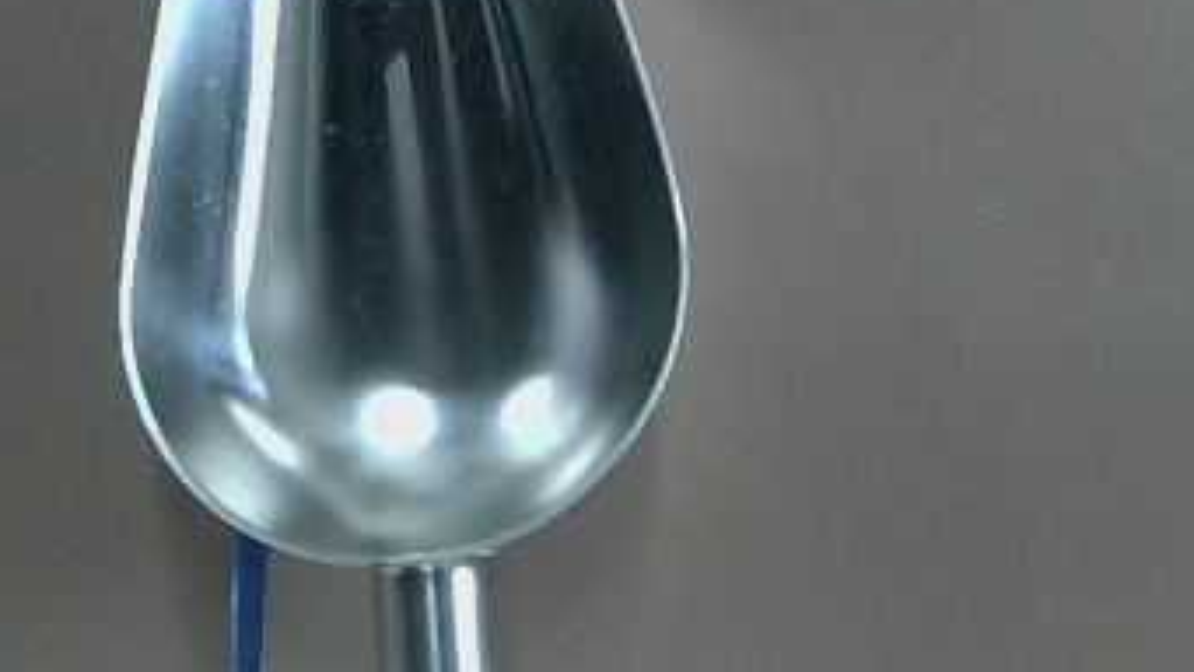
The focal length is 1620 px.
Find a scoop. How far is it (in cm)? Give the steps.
Pixel: (407, 246)
Edges: (138, 399), (653, 399)
Span in the image = 653 - 138 = 515 px
Actual span ~ 9.3 cm
Distance = focal length * actual span / span in the image = 1620 * 9.3 / 515 = 29.3 cm
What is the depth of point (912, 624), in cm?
29.8
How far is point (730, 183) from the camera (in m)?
0.309
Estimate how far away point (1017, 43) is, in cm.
30.2
